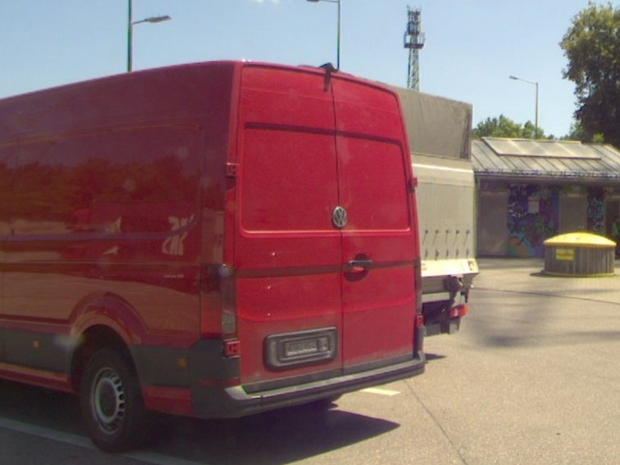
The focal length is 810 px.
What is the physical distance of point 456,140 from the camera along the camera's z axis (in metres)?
9.16

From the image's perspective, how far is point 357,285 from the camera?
5685mm

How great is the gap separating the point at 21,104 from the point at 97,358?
2.39 m

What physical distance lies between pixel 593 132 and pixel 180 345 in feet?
198

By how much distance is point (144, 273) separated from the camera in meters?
5.54

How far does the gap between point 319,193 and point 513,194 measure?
952 inches

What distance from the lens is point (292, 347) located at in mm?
5299

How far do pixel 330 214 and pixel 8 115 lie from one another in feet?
10.5

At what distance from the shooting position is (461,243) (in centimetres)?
923

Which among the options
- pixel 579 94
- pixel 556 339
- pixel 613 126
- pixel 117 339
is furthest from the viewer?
pixel 579 94

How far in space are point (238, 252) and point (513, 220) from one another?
2470cm

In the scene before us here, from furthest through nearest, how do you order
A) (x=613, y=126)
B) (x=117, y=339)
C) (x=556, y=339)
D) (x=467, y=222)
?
(x=613, y=126)
(x=556, y=339)
(x=467, y=222)
(x=117, y=339)

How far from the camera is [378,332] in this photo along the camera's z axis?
586cm

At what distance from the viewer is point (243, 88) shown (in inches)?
204

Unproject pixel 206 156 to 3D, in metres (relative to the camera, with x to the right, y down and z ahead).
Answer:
(-0.61, -0.45, 5.20)

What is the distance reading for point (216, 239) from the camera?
5099 mm

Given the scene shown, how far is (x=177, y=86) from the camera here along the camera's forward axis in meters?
5.52

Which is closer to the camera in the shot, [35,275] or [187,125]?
[187,125]

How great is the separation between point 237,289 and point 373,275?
3.71ft

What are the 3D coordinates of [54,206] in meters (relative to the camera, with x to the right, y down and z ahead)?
(-1.84, -0.18, 6.48)

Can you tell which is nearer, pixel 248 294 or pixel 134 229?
pixel 248 294

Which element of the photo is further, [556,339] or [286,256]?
[556,339]

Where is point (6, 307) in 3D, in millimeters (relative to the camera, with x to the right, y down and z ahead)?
(-2286, 555, 6891)
